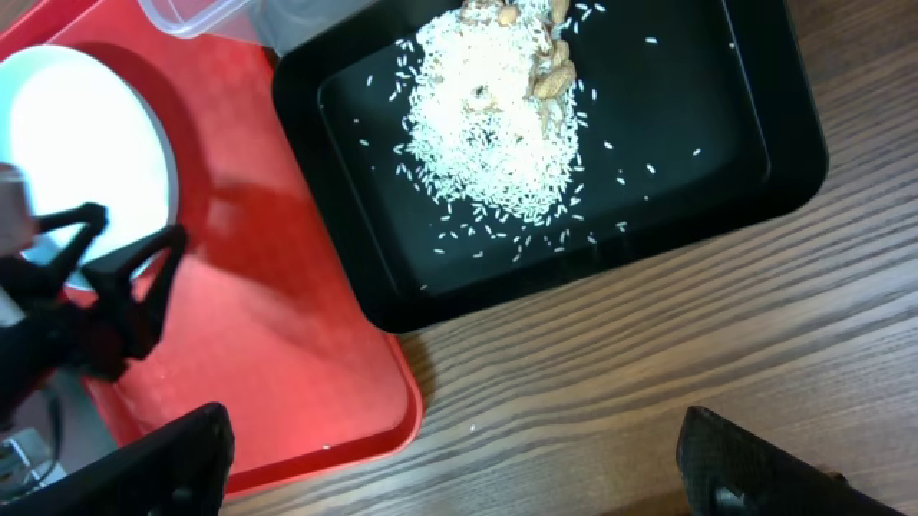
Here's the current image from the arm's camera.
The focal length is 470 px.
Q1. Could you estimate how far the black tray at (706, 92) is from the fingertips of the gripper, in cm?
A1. roughly 25.7cm

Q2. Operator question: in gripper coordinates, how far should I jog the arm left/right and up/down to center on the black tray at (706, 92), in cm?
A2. right by 14.3cm, then up by 4.7cm

